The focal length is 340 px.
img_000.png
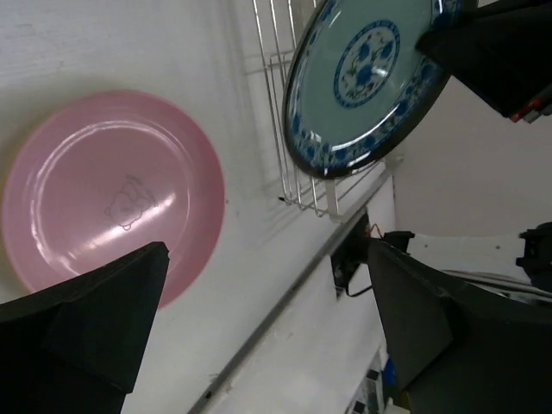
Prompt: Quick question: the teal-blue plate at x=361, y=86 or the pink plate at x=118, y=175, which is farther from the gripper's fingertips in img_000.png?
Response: the pink plate

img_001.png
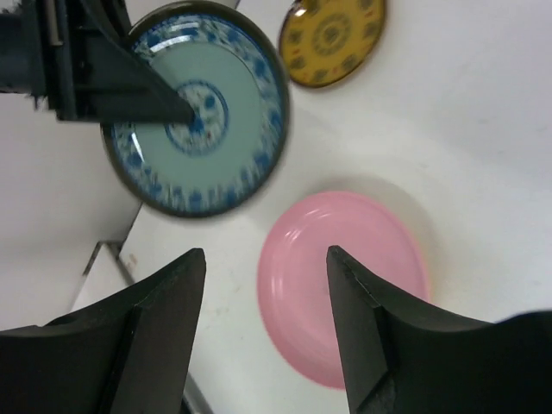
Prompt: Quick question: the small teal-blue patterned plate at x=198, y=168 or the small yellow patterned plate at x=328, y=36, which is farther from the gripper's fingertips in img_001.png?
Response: the small yellow patterned plate

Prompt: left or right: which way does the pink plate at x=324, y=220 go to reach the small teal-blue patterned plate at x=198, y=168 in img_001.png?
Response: left

